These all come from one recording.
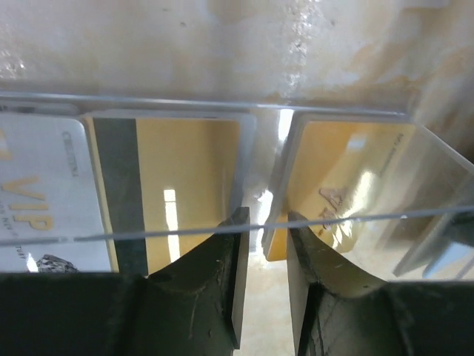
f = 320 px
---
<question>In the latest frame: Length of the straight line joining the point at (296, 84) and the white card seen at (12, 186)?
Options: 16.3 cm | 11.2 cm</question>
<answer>11.2 cm</answer>
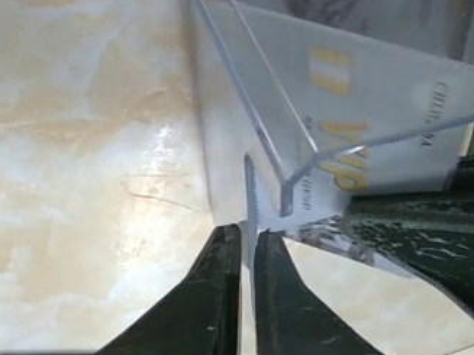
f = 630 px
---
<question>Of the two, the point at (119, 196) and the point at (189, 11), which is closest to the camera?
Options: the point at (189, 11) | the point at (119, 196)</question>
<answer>the point at (189, 11)</answer>
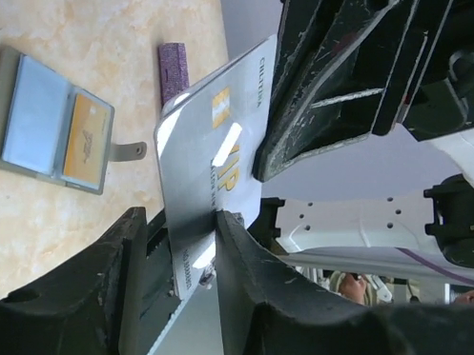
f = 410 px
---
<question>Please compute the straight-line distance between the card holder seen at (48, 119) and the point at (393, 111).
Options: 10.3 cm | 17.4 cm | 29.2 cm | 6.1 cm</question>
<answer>29.2 cm</answer>
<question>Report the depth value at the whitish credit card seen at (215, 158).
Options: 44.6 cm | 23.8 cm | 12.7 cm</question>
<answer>12.7 cm</answer>
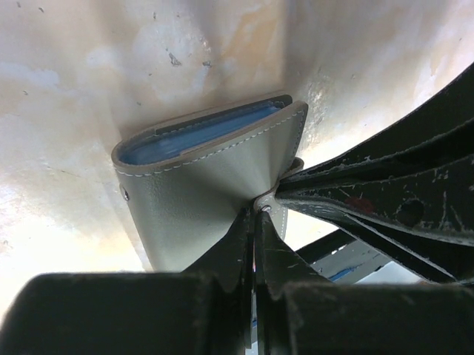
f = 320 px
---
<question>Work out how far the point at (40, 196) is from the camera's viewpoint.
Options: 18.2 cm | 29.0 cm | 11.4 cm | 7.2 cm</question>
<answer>11.4 cm</answer>
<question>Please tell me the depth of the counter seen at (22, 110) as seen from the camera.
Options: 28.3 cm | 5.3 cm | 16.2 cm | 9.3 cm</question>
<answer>9.3 cm</answer>
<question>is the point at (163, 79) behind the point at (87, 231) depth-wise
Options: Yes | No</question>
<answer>No</answer>
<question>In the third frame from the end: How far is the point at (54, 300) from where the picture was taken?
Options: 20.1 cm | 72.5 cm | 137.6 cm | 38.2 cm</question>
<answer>20.1 cm</answer>
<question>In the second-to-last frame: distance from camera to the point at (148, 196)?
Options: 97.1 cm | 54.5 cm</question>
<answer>54.5 cm</answer>
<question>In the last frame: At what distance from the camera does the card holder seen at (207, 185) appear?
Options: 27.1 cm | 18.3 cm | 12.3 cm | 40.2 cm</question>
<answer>12.3 cm</answer>
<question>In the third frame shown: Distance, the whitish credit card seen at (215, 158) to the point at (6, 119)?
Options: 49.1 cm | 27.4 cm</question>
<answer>27.4 cm</answer>
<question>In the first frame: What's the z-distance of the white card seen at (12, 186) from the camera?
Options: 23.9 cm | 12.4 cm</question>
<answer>12.4 cm</answer>
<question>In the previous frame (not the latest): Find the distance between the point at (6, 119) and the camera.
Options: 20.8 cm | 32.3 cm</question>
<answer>32.3 cm</answer>
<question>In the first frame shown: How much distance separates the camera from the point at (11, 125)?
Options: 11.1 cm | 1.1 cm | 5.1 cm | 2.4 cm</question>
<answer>11.1 cm</answer>
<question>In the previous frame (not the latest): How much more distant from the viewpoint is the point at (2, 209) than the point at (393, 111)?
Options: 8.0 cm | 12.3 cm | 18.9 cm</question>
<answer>12.3 cm</answer>
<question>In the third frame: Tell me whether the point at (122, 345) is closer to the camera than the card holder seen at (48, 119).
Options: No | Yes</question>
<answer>Yes</answer>
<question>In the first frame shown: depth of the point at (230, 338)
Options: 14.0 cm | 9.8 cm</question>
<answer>9.8 cm</answer>
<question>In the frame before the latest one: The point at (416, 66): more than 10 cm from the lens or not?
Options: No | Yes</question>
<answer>Yes</answer>
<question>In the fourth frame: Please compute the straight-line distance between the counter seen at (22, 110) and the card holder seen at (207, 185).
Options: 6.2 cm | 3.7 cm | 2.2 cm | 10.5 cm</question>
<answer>6.2 cm</answer>
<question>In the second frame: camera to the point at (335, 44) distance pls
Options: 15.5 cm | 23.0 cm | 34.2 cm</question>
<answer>15.5 cm</answer>
